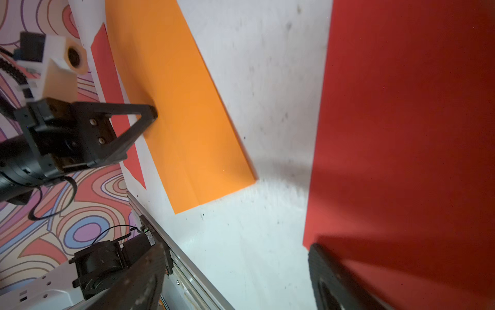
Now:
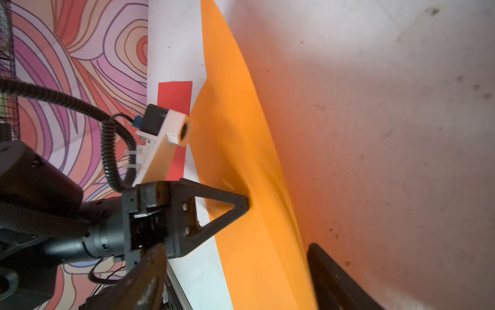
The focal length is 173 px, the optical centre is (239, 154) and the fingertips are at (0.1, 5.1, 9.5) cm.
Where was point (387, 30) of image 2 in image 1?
out of view
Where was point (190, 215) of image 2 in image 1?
[101, 128]
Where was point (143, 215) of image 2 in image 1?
[45, 128]
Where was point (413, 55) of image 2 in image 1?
out of view
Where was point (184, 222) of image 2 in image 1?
[95, 134]
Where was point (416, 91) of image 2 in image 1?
out of view
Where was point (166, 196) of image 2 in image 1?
[68, 113]
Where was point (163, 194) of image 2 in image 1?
[61, 110]
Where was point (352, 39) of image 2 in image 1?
out of view
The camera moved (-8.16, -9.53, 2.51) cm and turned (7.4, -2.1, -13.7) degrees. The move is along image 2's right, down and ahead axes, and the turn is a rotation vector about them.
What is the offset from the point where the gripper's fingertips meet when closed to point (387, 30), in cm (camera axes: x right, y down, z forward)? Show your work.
Match in image 1: out of view, so can't triangulate
Estimated depth: about 9.7 cm
Right of the camera: about 8.3 cm
Down from the camera: about -6.5 cm
Offset = (right, down, depth) - fingertips = (8.3, -6.5, 9.7) - (0.1, 5.1, 9.5) = (8.2, -11.6, 0.2) cm
Between the fingers? no
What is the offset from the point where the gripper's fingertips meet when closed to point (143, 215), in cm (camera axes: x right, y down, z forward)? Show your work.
Match in image 1: (45, 128)
Lens distortion: small
Without the rotation = (45, 128) rotated by (-7.4, 2.1, 13.7) degrees = (72, 109)
Shift in y = 109 - 215 = -106 px
Pixels from centre = 109 - 154 = -45 px
Depth = (focal length * move down - pixels from centre * move ahead) / shift = (173 * (-9.53) - (-45) * 2.51) / (-106) = (-1648.69 - (-112.95)) / (-106) = -1535.74 / (-106) = 14.5 cm
Right of the camera: about -8.0 cm
Down from the camera: about 4.7 cm
Offset = (right, down, depth) - fingertips = (-8.0, 4.7, 14.5) - (0.1, 5.1, 9.5) = (-8.1, -0.4, 5.0) cm
Between the fingers? no
